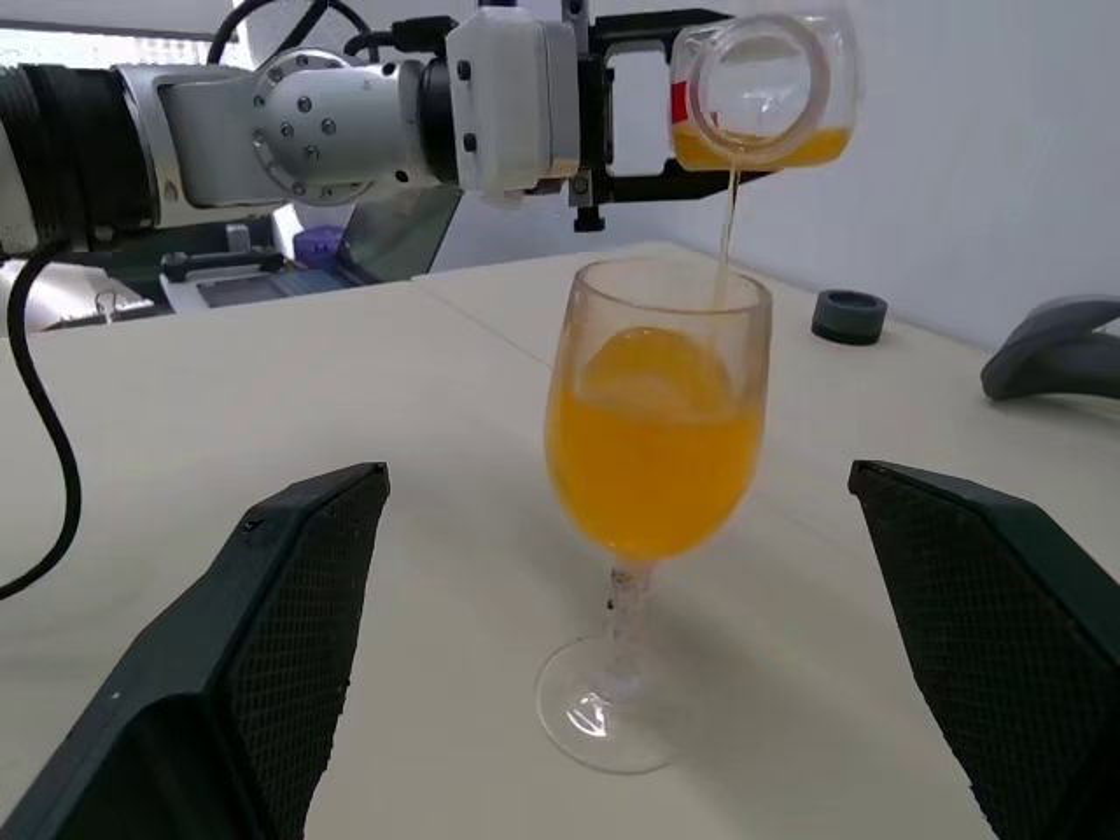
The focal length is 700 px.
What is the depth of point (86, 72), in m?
0.23
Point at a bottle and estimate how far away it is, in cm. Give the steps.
Location: (798, 79)
Endpoints: (670, 108), (859, 77)
Apparent size = √((859 - 670)² + (108 - 77)²) = 192 px
Actual size ≈ 5.0 cm
Depth = focal length · actual size / apparent size = 700 · 5.0 / 192 = 18.2 cm
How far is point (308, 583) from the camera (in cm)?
7.3
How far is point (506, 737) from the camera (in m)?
0.26
